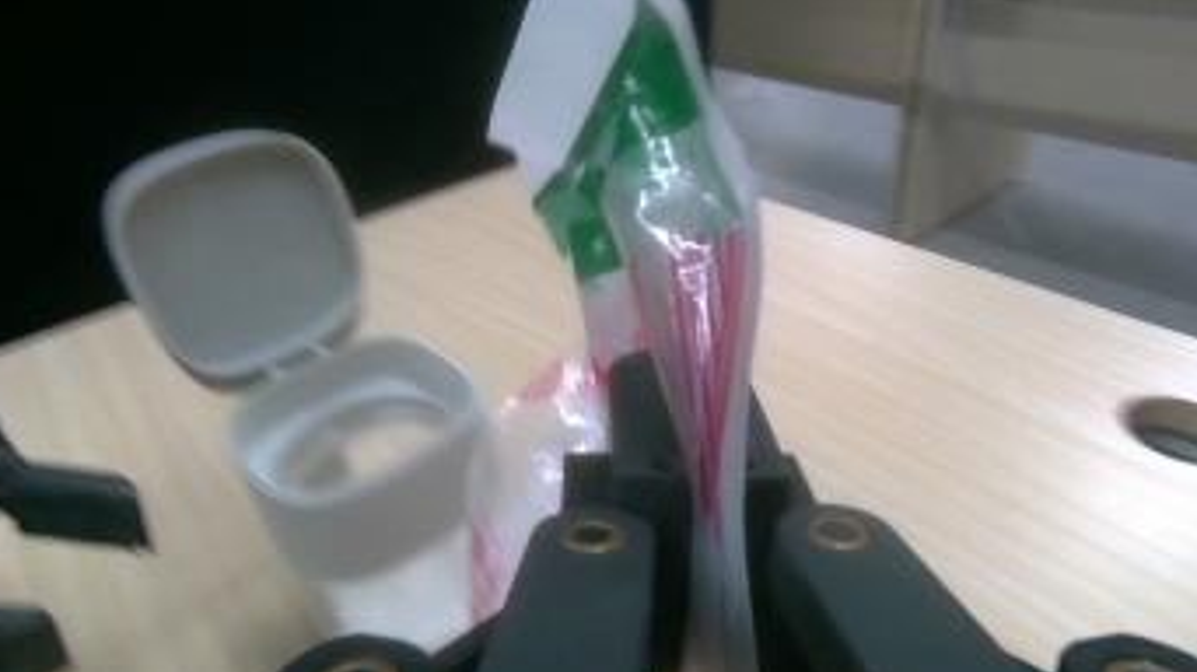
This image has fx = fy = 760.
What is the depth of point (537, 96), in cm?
11.6
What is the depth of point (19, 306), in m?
0.754
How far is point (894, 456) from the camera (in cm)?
35.2
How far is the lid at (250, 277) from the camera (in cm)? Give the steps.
Physical size ≈ 7.9 cm
Edges: (192, 141), (287, 363)
Apparent size = √((287 - 192)² + (363 - 141)²) = 241 px
Depth = focal length · physical size / apparent size = 760 · 7.9 / 241 = 24.9 cm
